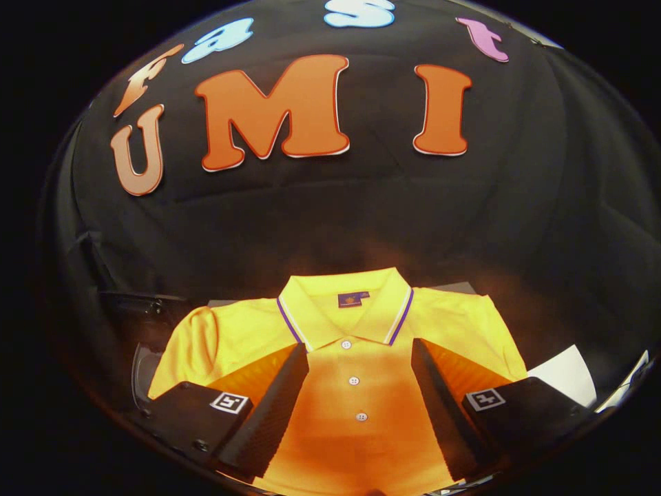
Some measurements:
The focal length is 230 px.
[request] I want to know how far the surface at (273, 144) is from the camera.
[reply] approximately 50.5 cm
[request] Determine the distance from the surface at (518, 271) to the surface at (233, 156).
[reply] approximately 127.8 cm
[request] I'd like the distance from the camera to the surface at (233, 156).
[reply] approximately 51.2 cm
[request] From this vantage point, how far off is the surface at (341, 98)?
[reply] approximately 44.5 cm
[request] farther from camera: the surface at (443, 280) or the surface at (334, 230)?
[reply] the surface at (443, 280)
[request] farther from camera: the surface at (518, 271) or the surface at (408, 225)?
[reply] the surface at (518, 271)
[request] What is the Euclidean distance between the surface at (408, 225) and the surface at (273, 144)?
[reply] approximately 47.9 cm
